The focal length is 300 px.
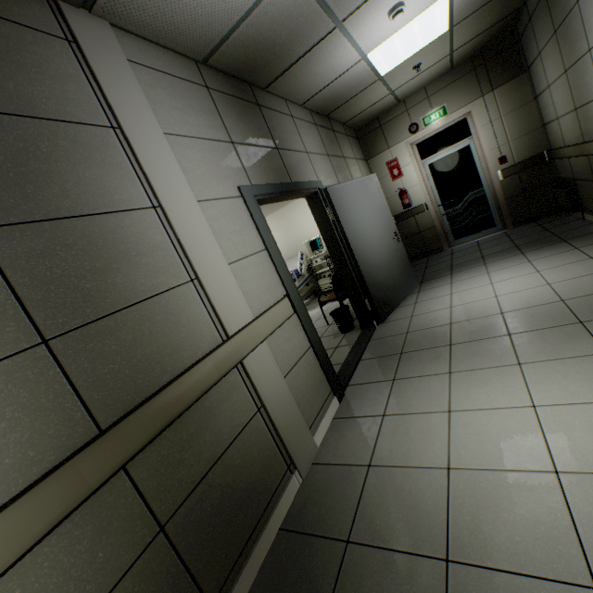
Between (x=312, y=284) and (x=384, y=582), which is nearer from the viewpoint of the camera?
(x=384, y=582)

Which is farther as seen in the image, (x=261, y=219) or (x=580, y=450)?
(x=261, y=219)

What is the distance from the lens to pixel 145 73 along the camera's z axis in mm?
2031

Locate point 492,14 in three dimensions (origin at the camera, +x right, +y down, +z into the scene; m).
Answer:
(2.73, -3.93, 4.13)

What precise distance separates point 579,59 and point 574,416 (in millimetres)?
4118

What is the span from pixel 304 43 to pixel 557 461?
383 centimetres

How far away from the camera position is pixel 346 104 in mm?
4949

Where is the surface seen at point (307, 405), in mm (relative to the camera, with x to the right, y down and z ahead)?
(89, 907, 2471)

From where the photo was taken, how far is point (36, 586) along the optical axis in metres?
1.00

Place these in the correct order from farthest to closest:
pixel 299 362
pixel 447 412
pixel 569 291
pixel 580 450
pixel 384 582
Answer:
1. pixel 569 291
2. pixel 299 362
3. pixel 447 412
4. pixel 580 450
5. pixel 384 582

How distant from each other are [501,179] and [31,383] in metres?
7.42

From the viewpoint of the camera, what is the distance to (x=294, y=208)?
8062 mm

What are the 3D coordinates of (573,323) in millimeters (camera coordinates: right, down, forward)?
(2310, 228, 2477)

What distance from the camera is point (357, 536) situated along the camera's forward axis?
161 centimetres

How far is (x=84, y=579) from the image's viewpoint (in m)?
1.10

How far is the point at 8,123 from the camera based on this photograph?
1.30 metres

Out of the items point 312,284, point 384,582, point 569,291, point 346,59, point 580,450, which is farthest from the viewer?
point 312,284

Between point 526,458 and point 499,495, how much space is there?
0.28 metres

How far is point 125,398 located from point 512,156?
24.0 ft

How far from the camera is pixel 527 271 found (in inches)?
150

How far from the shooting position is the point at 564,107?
4176 mm

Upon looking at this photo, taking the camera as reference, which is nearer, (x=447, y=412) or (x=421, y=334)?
(x=447, y=412)

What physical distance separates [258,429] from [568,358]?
89.2 inches
